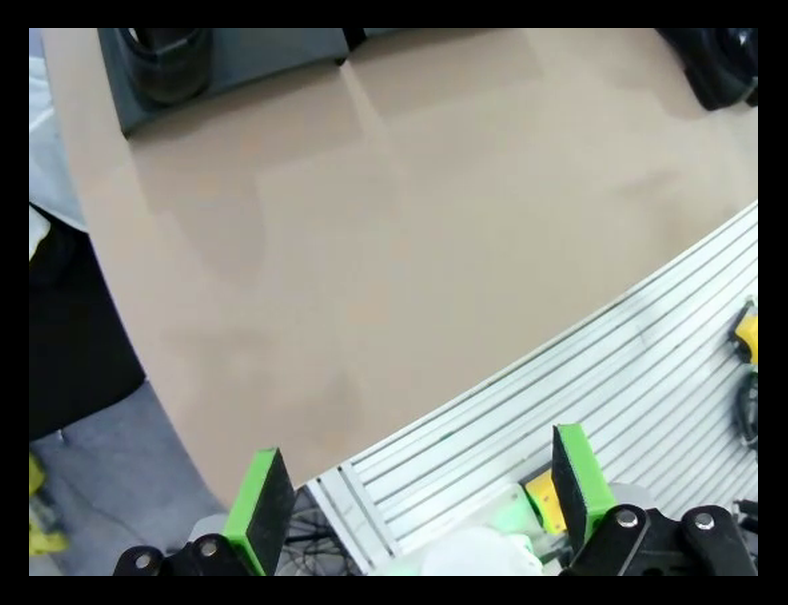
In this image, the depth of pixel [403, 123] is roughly 18.4 inches.
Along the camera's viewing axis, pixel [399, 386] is 17.8 inches out.
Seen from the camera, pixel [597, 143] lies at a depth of 20.6 inches.
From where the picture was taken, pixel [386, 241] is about 18.0 inches away.
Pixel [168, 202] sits 16.3 inches from the camera.
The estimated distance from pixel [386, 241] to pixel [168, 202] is 8.3 inches.
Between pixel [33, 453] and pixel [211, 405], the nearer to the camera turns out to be pixel [211, 405].
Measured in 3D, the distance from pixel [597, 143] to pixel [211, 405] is 20.1 inches.
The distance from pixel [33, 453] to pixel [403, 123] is 55.6 inches.
